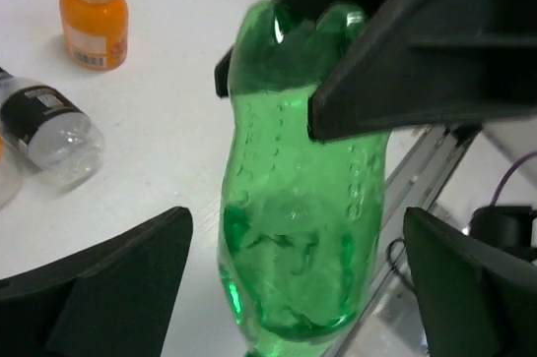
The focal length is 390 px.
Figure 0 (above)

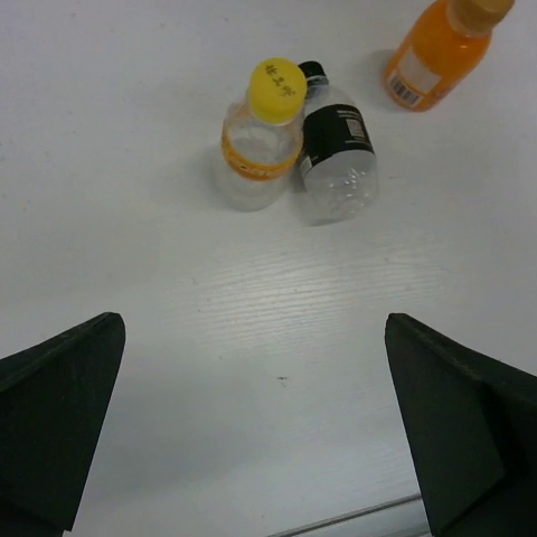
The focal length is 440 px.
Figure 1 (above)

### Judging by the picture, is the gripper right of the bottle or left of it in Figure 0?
right

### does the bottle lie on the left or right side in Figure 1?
right

